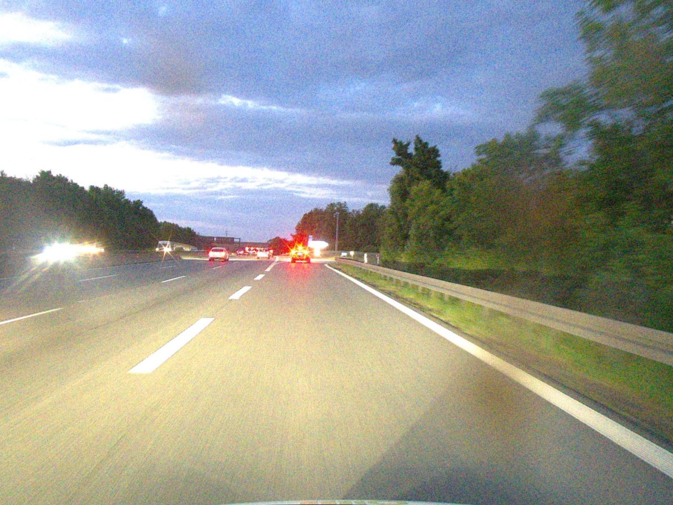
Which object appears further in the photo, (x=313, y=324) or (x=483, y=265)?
(x=483, y=265)

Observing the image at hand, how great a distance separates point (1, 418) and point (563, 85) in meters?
15.3

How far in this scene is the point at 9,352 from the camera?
9620 millimetres

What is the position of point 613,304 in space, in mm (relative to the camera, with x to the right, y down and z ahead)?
(5903, 1044, 14629)

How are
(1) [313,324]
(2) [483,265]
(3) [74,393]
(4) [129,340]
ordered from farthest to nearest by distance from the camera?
(2) [483,265], (1) [313,324], (4) [129,340], (3) [74,393]

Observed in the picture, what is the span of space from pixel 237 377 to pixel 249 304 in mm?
10305

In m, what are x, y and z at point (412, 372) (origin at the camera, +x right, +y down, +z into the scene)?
(0.92, 1.39, 8.27)

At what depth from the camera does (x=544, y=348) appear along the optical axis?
1041 cm

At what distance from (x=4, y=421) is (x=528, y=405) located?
15.8 ft

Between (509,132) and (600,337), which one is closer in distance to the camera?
(600,337)

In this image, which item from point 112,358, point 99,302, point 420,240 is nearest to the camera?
point 112,358

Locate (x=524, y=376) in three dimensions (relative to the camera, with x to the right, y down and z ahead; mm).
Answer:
(2225, 1400, 8100)

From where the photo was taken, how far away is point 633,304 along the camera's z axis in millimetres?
15087

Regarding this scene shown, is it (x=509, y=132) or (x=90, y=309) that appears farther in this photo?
(x=509, y=132)

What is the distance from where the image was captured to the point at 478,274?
25.1 metres

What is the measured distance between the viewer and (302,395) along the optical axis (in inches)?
278

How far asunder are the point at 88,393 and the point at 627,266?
1373 cm

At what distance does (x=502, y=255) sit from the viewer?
24361 mm

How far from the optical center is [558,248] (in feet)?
63.4

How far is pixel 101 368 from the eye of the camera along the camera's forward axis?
27.7 feet

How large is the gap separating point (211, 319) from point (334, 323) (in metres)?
2.63

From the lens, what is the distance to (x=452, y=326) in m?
13.2

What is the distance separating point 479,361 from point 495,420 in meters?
3.14
